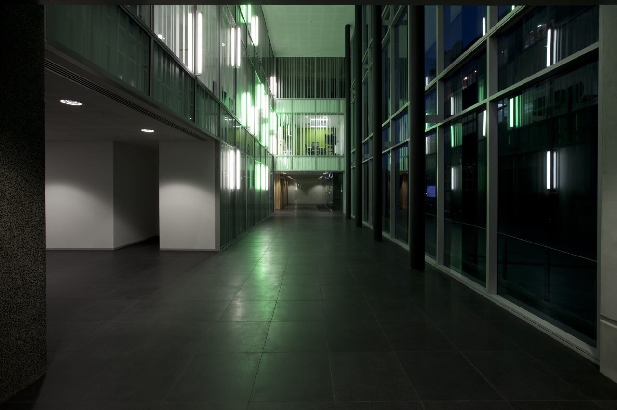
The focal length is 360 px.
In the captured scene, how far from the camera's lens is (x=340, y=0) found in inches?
111

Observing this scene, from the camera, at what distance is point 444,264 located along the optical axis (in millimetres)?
8758

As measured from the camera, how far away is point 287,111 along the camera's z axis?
97.3ft

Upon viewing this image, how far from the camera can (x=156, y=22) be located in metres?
6.73

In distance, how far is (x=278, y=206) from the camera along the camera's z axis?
124 feet

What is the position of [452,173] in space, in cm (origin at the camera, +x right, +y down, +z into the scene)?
(338, -74, 833)

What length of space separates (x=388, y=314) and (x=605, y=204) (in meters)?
3.06

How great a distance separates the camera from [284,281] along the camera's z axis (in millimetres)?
7461

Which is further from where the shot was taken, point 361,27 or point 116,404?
point 361,27

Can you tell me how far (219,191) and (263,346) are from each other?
23.9 feet

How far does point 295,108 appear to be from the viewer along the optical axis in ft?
97.6

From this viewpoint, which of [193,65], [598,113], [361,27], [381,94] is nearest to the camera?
[598,113]

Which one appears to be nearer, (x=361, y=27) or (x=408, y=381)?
(x=408, y=381)

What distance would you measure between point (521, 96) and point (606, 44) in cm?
212

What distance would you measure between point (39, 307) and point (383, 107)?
45.7ft

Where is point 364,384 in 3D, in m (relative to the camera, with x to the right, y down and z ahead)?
(0.54, 1.76, 3.47)

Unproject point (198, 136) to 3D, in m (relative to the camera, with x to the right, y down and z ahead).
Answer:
(-3.10, -1.93, 10.02)

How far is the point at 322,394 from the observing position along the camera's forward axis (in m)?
3.31

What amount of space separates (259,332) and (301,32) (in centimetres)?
2494

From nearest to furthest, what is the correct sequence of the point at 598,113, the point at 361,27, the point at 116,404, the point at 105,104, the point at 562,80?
1. the point at 116,404
2. the point at 598,113
3. the point at 562,80
4. the point at 105,104
5. the point at 361,27

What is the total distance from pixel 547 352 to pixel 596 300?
256 cm

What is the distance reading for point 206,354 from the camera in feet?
13.4

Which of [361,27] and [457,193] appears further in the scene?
[361,27]
